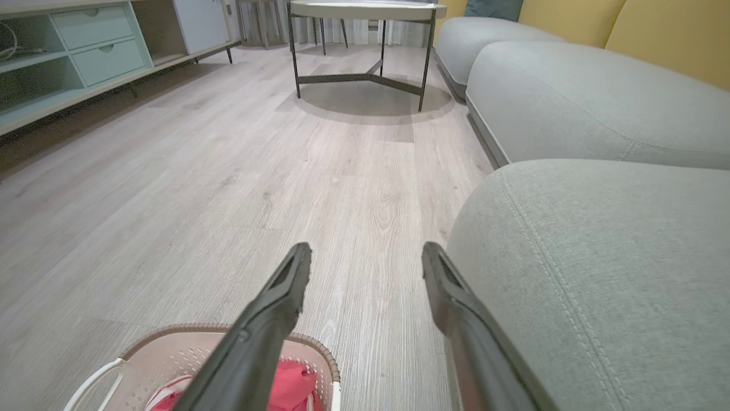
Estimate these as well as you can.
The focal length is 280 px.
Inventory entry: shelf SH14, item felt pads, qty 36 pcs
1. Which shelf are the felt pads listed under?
shelf SH14
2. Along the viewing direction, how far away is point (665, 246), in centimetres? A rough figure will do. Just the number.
22
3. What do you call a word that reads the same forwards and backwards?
a palindrome
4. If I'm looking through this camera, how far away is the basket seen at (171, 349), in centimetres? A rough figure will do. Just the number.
39
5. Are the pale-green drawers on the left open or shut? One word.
Shut
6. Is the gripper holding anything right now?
No, its jaws are apart with nothing between them.
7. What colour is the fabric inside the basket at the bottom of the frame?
red
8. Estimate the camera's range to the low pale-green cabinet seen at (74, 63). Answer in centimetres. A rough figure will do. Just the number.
116
